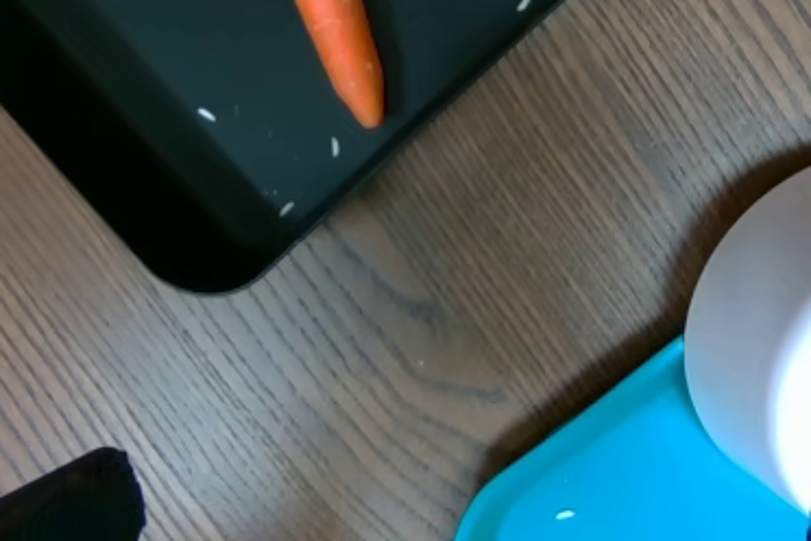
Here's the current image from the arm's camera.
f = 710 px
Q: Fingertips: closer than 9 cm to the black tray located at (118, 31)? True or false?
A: False.
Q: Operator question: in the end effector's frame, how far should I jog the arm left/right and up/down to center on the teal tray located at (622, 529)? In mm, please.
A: 51 right / 126 down
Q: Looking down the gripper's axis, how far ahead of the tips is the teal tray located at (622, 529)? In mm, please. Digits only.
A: 106
